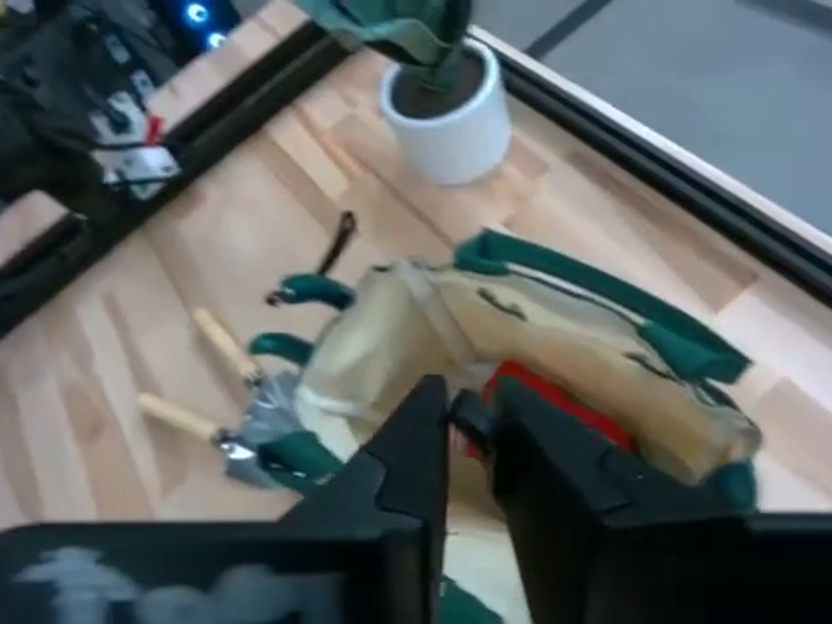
- How far does the hand have to reach forward to get level with the bag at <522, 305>? [centimeters] Round it.
= 16
- What is the lateral distance, with direction, from the gripper tips to the bag? [centimeters] Round it. Count right as positive.
= +4
- What vertical offset, in the gripper frame, lies between the plant at <411, 28> and the gripper's approach axis? [centimeters] Round it. Count down as positive.
= -9
- To get my fingers lined up with the plant at <411, 28>, which way and how far do I move sideways? [centimeters] Round it. Positive means right.
= -2
- Still short of the plant at <411, 28> after the jaws advance 20 cm straight ahead? Yes or no?
= Yes.
